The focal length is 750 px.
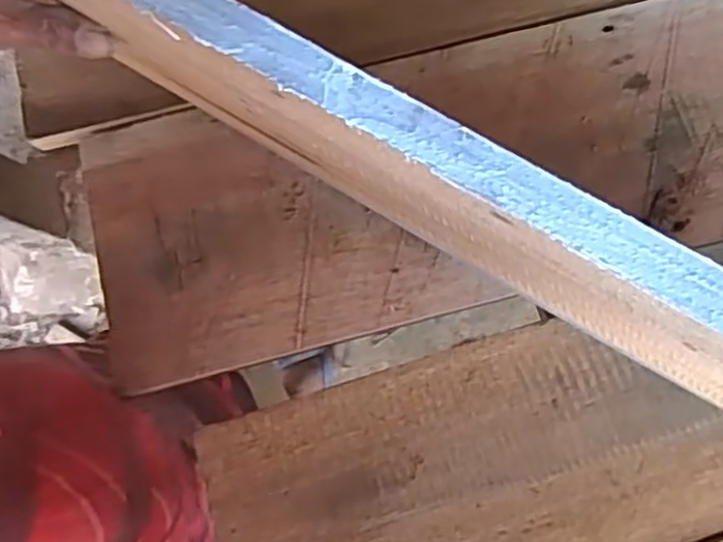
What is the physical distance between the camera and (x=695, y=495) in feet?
1.428

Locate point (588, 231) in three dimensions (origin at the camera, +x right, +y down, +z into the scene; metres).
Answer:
(0.091, -0.016, 0.290)

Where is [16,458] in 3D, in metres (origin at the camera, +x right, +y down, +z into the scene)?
(-0.133, 0.072, 0.332)

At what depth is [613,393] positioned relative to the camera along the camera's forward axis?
453 mm

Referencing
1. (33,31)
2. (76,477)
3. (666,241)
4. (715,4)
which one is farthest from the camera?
(715,4)

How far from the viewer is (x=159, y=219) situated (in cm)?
51.3

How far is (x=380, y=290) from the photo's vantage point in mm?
486

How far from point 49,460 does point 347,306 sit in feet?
0.628

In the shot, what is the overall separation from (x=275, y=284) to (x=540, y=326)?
0.559 feet

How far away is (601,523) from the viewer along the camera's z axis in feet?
1.450

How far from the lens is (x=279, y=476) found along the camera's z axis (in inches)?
18.65

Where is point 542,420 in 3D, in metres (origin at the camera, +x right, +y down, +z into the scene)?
(0.111, 0.091, 0.456)

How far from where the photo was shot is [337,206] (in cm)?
49.9

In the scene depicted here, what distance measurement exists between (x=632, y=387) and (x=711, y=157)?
160mm

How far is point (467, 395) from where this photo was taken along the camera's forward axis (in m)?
0.465

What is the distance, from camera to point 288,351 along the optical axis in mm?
492

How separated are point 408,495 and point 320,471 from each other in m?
0.054

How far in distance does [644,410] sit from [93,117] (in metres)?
0.406

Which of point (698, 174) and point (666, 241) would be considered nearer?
point (666, 241)

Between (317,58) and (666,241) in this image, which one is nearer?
(666,241)

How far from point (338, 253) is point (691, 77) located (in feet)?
0.870

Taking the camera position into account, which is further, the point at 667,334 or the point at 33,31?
the point at 33,31

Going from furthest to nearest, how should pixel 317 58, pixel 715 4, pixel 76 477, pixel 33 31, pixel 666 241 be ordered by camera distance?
pixel 715 4, pixel 33 31, pixel 76 477, pixel 317 58, pixel 666 241
